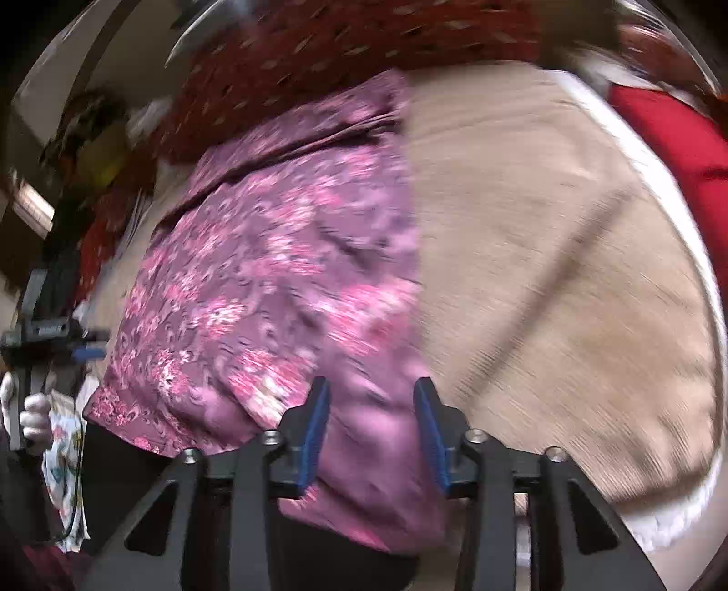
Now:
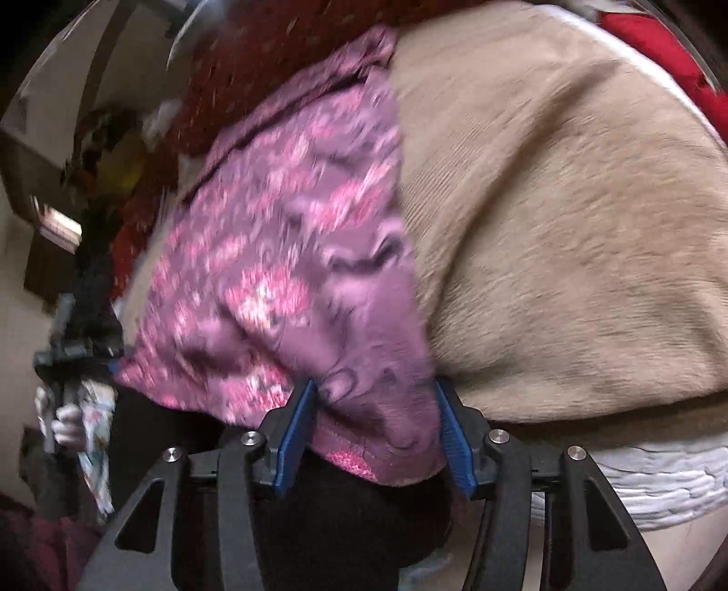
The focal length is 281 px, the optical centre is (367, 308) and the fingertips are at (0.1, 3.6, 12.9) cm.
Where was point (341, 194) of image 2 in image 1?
[355, 296]
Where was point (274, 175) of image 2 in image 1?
[273, 237]
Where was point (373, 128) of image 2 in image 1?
[391, 220]
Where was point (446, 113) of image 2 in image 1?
[468, 221]
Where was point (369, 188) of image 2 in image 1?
[389, 304]
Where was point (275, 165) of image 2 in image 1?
[273, 223]
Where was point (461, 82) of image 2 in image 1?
[482, 182]
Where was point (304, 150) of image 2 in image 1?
[307, 216]
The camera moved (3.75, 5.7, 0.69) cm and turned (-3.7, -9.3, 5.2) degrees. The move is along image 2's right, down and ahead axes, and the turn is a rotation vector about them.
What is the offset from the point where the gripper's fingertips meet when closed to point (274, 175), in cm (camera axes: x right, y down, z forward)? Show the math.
Match in image 1: (273, 237)
Lens distortion: too large to triangulate
Depth by eye ≈ 23.7 cm
Right of the camera ≈ -8.9 cm
Down from the camera ≈ -12.8 cm
From the fingertips = (right, down, depth) - fingertips = (-8.9, -12.8, 23.7) - (0.1, 3.6, 12.9) = (-9.0, -16.4, 10.8) cm
Between the fingers? no
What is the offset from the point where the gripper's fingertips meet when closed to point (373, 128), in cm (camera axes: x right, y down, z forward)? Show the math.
Match in image 1: (391, 220)
Lens distortion: too large to triangulate
Depth by eye ≈ 18.4 cm
Right of the camera ≈ 0.5 cm
Down from the camera ≈ -13.9 cm
From the fingertips = (right, down, depth) - fingertips = (0.5, -13.9, 18.4) - (0.1, 3.6, 12.9) = (0.4, -17.5, 5.5) cm
Between the fingers? no
